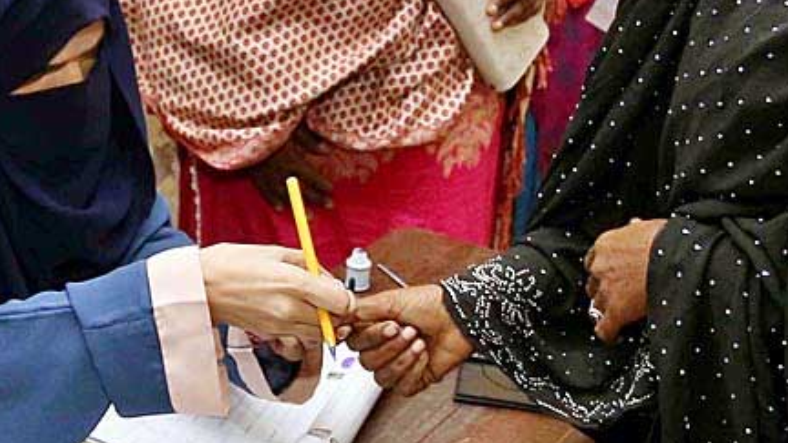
Question: What's the real length of the yellow pencil, longest dimension? Answer in a sentence.
Answer: It's 0.16 meters long.

Question: If I'm looking through this camera, how far away is the yellow pencil? Tell me briefly.
Answer: Around 1.76 meters.

